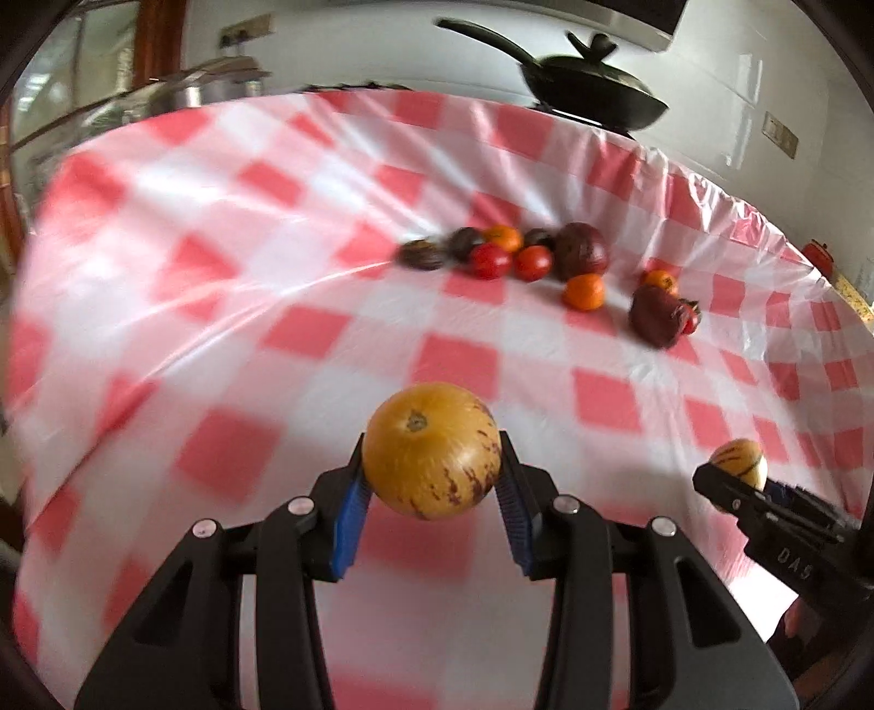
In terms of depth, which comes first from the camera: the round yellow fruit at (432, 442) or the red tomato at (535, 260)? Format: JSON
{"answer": "round yellow fruit"}
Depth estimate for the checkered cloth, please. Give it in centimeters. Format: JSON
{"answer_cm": 20.7}
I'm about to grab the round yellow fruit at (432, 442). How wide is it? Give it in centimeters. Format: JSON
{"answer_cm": 3.8}
